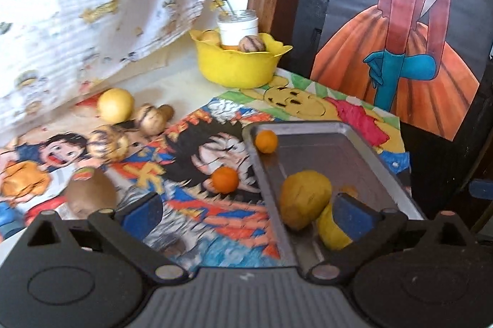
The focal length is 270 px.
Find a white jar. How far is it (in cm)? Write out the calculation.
Pixel: (237, 26)
Endpoints: (219, 29), (258, 26)
Size in the image = sqrt((258 - 219)^2 + (29 - 26)^2) = 39 px
True size: about 7.9 cm
Distance from the camera = focal length * true size / size in the image = 270 * 7.9 / 39 = 54.7 cm
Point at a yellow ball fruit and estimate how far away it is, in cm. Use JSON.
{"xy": [116, 105], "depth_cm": 36.3}
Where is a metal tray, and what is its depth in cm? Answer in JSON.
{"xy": [339, 150], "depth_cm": 41.8}
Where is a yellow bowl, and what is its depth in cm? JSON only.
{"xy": [237, 65], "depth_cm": 50.6}
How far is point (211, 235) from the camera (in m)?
0.25
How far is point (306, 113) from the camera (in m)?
0.54
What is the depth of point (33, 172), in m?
0.25
